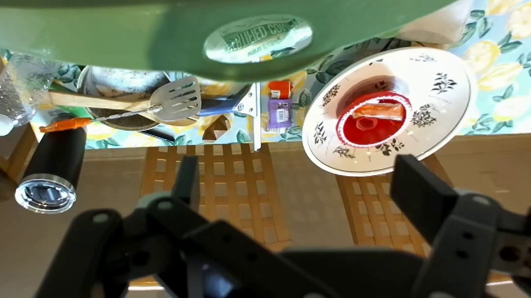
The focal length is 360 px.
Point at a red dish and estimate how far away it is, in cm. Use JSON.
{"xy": [366, 134], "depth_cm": 74.9}
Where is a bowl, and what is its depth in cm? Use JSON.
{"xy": [447, 107], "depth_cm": 72.4}
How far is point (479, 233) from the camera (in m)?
0.092
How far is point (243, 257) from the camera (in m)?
0.084
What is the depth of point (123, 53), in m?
0.147
